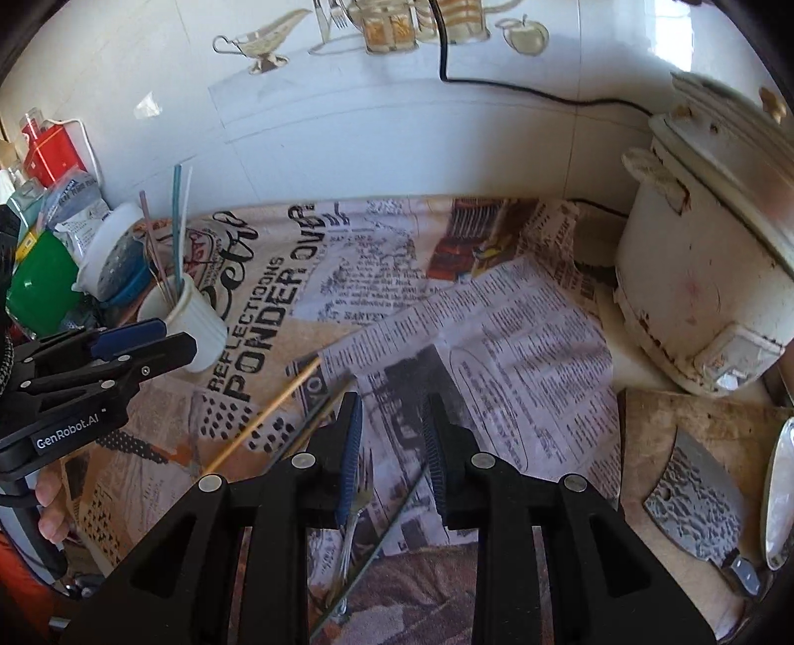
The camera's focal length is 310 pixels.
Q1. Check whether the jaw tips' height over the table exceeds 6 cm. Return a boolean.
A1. true

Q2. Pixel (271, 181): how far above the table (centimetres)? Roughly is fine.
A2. 9

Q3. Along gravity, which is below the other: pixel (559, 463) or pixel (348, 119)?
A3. pixel (559, 463)

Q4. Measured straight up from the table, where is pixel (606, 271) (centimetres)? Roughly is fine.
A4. 3

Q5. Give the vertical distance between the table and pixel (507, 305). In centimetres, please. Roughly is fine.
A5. 0

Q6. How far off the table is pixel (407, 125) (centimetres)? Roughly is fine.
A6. 14

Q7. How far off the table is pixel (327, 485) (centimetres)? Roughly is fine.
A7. 18

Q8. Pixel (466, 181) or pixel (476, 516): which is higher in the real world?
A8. pixel (476, 516)

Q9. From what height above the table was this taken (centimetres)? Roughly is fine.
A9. 26

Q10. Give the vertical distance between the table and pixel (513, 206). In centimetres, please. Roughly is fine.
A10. 4

